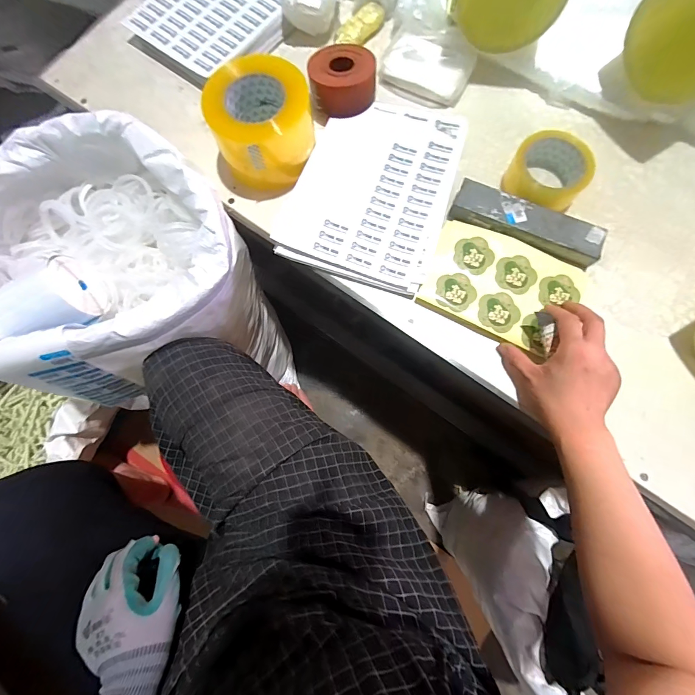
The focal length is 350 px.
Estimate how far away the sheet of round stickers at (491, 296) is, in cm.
47.7
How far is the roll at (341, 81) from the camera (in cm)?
52.1
